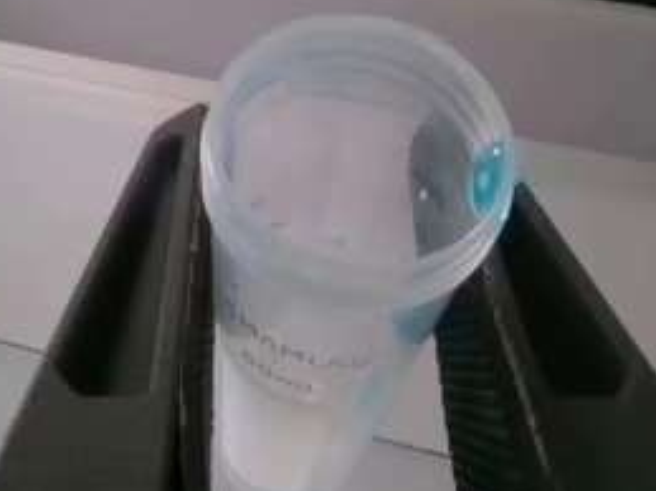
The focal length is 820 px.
The depth of pixel 74,102 is 90.2 cm.
In the comparison between pixel 609,261 and pixel 634,82, the closer to the camera is pixel 609,261.
From the lens, pixel 155,3 is about 109.2 cm away.
Between pixel 153,99 and pixel 350,26, the one lying at greater depth is pixel 153,99.
Looking through the camera, pixel 591,51 is about 105.0 cm away.
The real-world distance between pixel 74,102 and pixel 153,99 is approximately 9.5 cm.
The real-world distance between pixel 634,82 and pixel 591,51 is approximately 6.5 cm.
